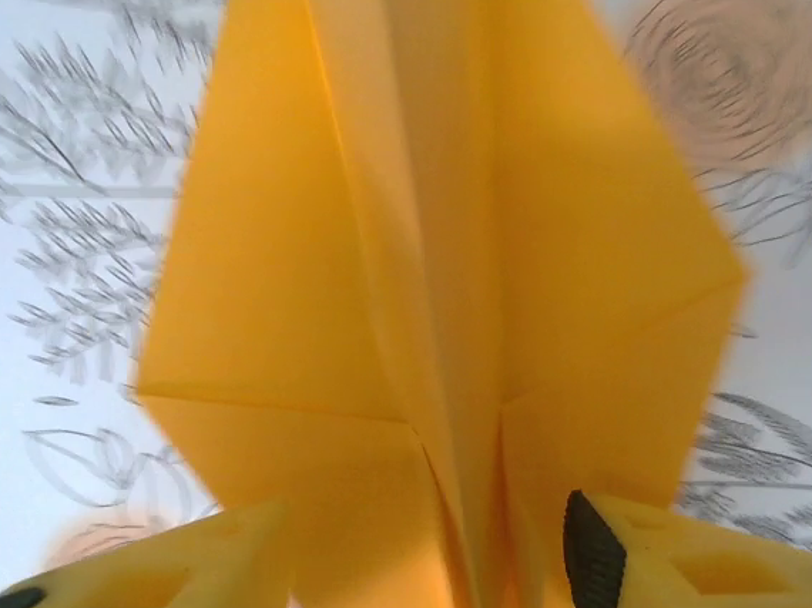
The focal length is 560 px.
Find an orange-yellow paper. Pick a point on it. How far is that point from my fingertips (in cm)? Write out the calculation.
Where the fingertips would meet: at (434, 521), depth ≈ 9.3 cm
Orange-yellow paper: at (449, 288), depth ≈ 10.7 cm
Ahead = object depth - fingertip depth = 10.7 - 9.3 = 1.4 cm
Right of the fingertips ≈ 0.3 cm
Down from the fingertips ≈ -4.0 cm
Straight-line distance = sqrt(ahead^2 + right^2 + down^2) = sqrt(1.4^2 + 0.3^2 + (-4.0)^2) = 4.2 cm
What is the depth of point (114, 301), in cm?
12.3
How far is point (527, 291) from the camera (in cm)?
11.2
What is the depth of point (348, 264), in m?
0.115
